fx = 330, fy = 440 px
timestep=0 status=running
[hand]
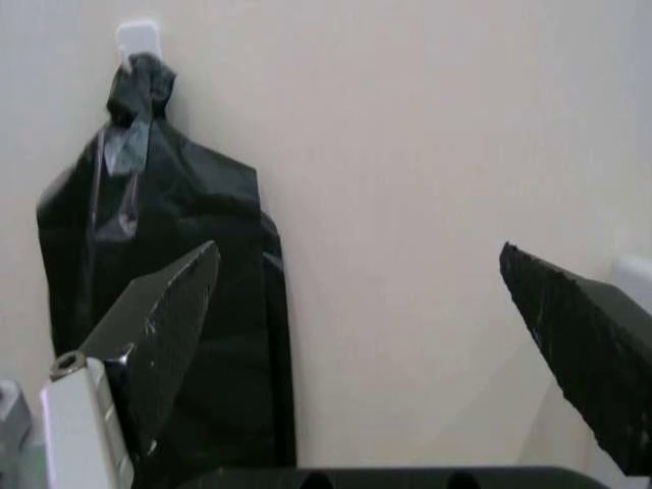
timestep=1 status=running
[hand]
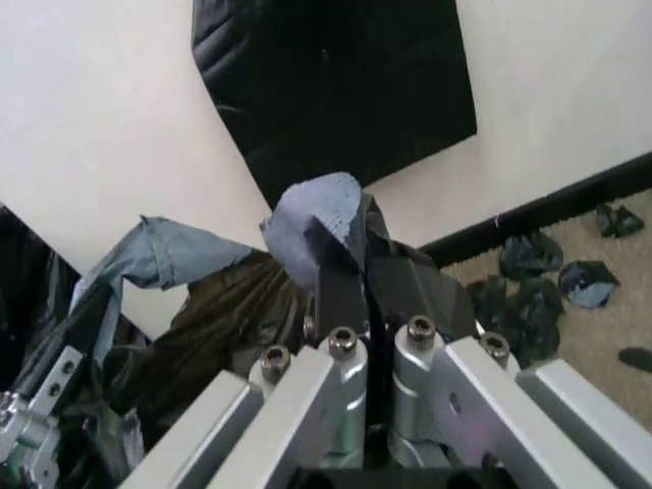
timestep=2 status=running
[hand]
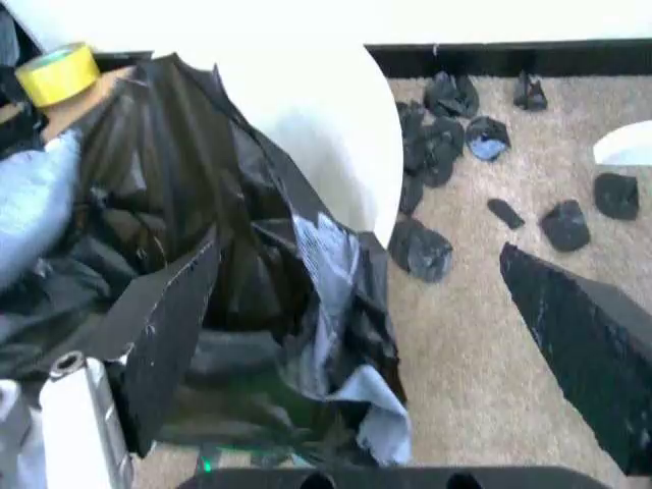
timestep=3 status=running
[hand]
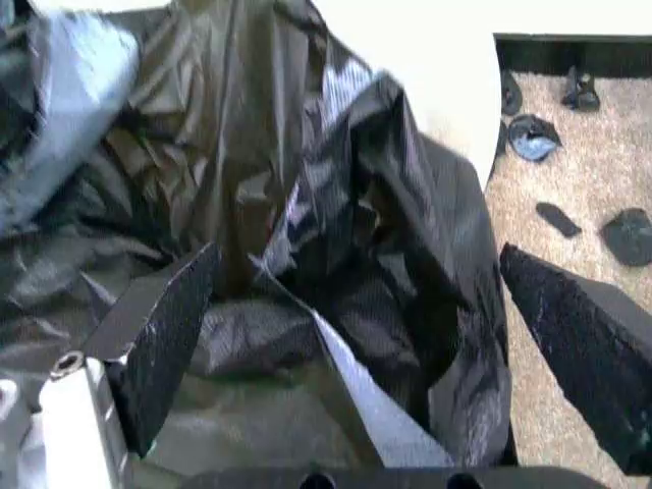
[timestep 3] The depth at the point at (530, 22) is 48 centimetres.
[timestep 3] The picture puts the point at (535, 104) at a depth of 51 centimetres.
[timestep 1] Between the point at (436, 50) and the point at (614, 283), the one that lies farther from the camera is the point at (614, 283).
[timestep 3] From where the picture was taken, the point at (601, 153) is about 47 centimetres away.
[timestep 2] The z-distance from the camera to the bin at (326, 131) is 35 centimetres.
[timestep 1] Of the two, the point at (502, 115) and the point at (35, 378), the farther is the point at (502, 115).
